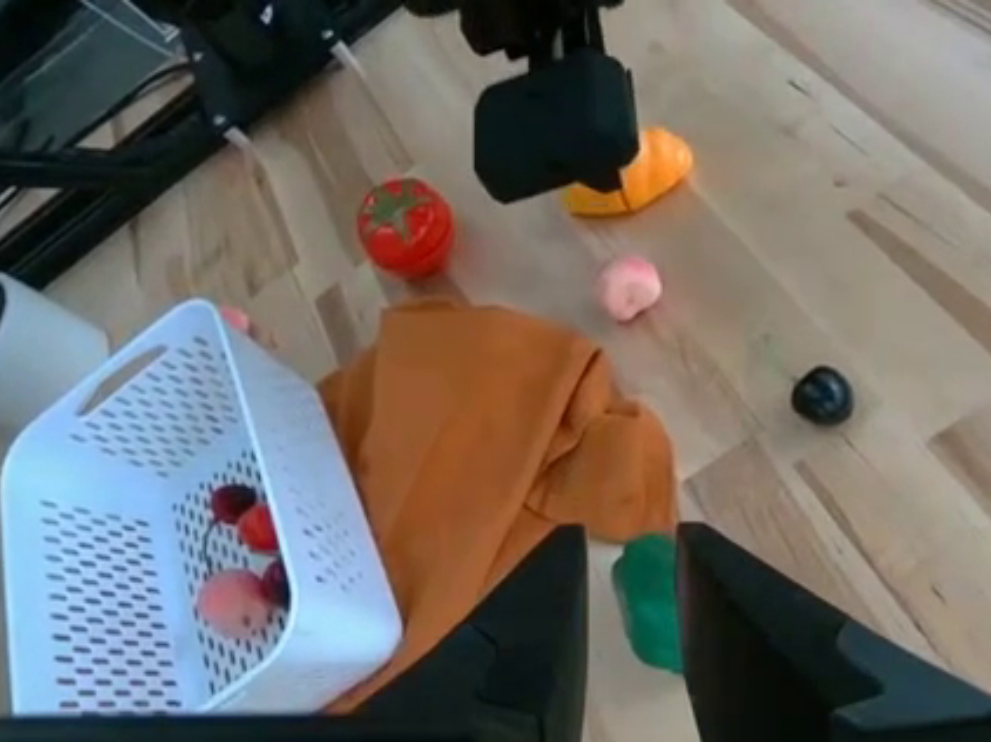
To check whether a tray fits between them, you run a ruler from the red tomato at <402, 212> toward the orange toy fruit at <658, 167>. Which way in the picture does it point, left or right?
right
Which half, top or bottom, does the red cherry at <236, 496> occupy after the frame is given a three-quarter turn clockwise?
bottom
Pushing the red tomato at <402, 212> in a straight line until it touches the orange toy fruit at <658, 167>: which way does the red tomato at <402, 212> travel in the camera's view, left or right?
right
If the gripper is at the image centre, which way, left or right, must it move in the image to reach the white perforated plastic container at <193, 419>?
left
